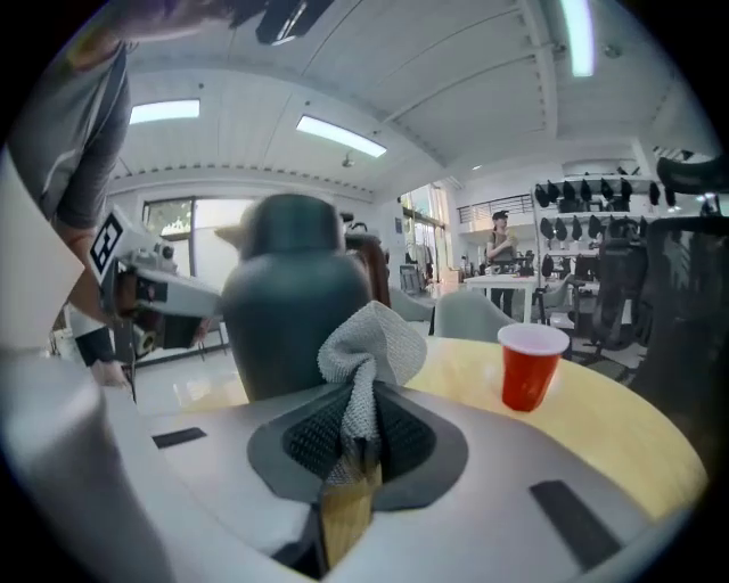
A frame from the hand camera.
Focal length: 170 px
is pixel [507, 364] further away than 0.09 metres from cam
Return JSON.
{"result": true}
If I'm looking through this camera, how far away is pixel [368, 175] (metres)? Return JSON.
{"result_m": 3.12}
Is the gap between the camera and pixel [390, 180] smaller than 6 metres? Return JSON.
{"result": true}
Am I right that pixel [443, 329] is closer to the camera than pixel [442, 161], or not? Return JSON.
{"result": true}
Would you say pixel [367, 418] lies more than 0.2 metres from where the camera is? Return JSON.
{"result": false}
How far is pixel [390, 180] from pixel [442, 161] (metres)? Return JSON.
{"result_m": 1.22}
